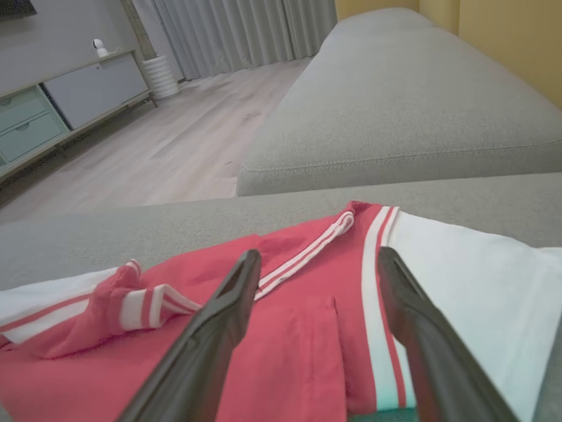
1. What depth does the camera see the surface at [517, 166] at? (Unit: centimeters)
About 36.6 centimeters.
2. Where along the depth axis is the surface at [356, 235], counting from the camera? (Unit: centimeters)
About 21.8 centimeters.
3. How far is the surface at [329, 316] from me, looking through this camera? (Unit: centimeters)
About 15.8 centimeters.
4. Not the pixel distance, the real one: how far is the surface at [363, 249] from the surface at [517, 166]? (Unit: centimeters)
About 32.5 centimeters.
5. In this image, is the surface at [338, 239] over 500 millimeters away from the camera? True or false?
False.
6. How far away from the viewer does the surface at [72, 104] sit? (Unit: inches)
About 83.4 inches.
